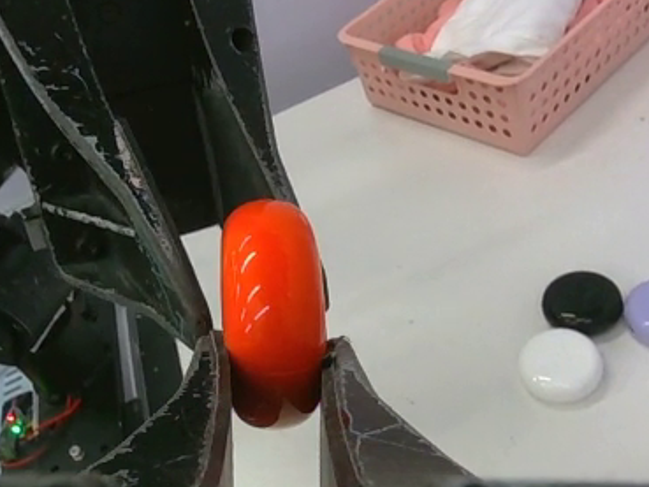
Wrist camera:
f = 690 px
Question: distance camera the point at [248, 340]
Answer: approximately 12.5 cm

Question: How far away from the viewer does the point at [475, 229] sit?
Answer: approximately 54.4 cm

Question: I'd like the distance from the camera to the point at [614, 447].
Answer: approximately 38.8 cm

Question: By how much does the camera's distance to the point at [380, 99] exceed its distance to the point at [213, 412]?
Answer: approximately 58.7 cm

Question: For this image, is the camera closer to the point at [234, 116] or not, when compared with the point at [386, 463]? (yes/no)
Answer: no

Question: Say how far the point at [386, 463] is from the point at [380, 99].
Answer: approximately 62.9 cm

